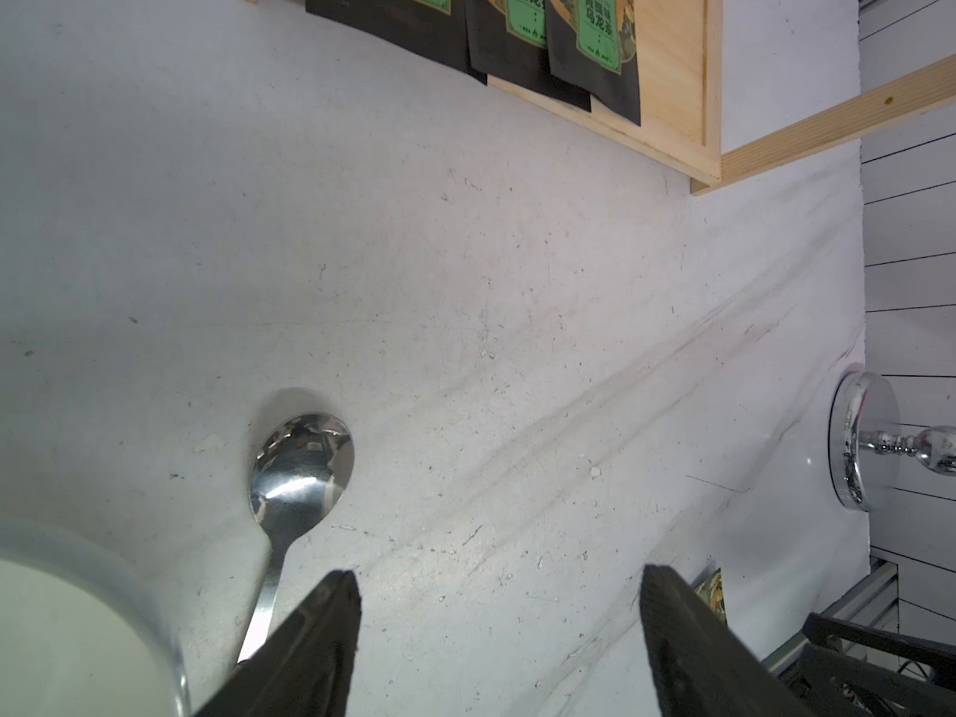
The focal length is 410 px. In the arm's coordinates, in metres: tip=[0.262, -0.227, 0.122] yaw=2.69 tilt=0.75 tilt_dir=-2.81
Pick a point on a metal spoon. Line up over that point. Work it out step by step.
Metal spoon: at (303, 468)
Spot straight below the gripper: (357, 480)
Offset right in the image ≈ -0.025 m
Offset up in the image ≈ 0.012 m
Image right, in the arm's axes = (cos(yaw), sin(yaw)) = (cos(2.69), sin(2.69)) = (-0.900, 0.436)
Image up, in the arm's axes = (-sin(yaw), cos(yaw)) = (-0.436, -0.900)
Move = offset right × image right + offset up × image up = -0.025 × (-0.900, 0.436) + 0.012 × (-0.436, -0.900) = (0.017, -0.022) m
New position = tip + move = (0.262, -0.227) + (0.017, -0.022) = (0.279, -0.249) m
Length of the move = √(0.017² + (-0.022)²) = 0.028 m
Lined up already (within 0.02 m)? 0.028 ≥ 0.02, so no
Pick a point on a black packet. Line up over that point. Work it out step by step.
Black packet: at (588, 8)
Spot straight below the gripper: (357, 480)
Offset right in the image ≈ 0.115 m
Offset up in the image ≈ 0.232 m
Image right, in the arm's axes = (cos(yaw), sin(yaw)) = (cos(2.69), sin(2.69)) = (-0.900, 0.436)
Image up, in the arm's axes = (-sin(yaw), cos(yaw)) = (-0.436, -0.900)
Move = offset right × image right + offset up × image up = 0.115 × (-0.900, 0.436) + 0.232 × (-0.436, -0.900) = (-0.205, -0.159) m
New position = tip + move = (0.262, -0.227) + (-0.205, -0.159) = (0.057, -0.386) m
Length of the move = √((-0.205)² + (-0.159)²) = 0.259 m
Lined up already (within 0.02 m)? 0.259 ≥ 0.02, so no
